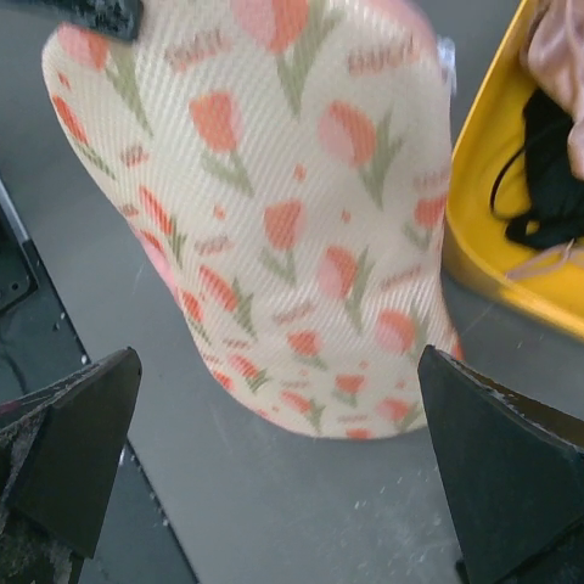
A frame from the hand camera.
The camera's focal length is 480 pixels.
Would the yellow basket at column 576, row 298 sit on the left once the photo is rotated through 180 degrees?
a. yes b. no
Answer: a
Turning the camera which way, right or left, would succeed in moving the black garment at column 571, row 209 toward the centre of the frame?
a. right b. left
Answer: a
